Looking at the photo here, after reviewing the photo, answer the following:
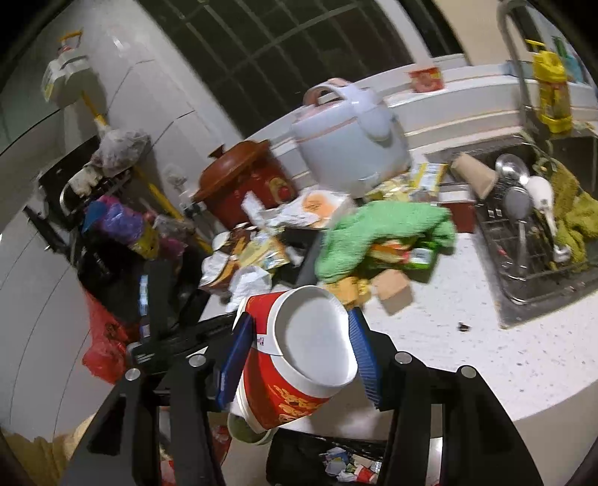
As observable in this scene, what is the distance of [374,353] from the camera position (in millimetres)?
79

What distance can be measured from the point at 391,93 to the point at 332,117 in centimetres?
35.5

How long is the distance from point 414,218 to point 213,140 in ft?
2.36

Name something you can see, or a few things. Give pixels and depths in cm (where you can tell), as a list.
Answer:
- sink (538, 239)
- white rice cooker (348, 138): 32.2 cm
- red-and-white paper cup (295, 359): 9.5 cm
- red clay cooker (243, 180): 44.0 cm
- black trash bag (336, 462)

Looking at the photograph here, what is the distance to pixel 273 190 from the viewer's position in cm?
47.1

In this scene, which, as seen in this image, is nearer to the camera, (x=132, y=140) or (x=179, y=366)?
(x=179, y=366)

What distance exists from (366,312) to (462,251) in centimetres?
14.9

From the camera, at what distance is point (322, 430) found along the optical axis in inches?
7.37

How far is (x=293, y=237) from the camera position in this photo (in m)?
0.39

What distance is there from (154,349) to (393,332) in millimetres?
245

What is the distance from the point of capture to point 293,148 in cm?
57.1

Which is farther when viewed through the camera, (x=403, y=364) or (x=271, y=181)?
(x=271, y=181)

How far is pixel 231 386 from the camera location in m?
0.07

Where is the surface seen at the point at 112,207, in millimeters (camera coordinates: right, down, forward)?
(-517, -144, 460)

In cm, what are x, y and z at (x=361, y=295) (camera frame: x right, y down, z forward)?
(6.9, 4.0, 25.5)

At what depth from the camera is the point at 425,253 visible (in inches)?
9.15

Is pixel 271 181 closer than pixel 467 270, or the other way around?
pixel 467 270

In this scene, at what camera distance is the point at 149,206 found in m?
0.72
